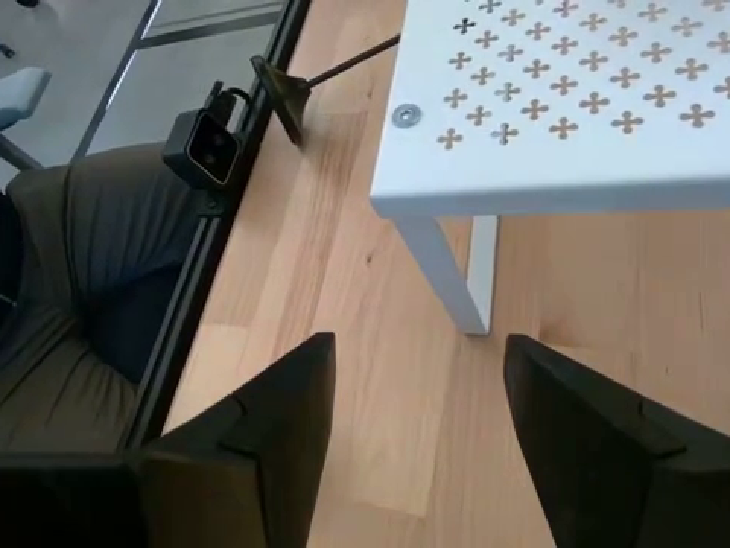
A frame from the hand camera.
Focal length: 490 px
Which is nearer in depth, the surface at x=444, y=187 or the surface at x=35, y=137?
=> the surface at x=444, y=187
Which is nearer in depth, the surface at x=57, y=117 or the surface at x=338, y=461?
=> the surface at x=338, y=461
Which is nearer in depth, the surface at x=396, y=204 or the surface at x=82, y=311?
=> the surface at x=396, y=204
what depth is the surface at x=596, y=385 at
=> 0.078 meters
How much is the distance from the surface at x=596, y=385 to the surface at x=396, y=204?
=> 0.086 meters
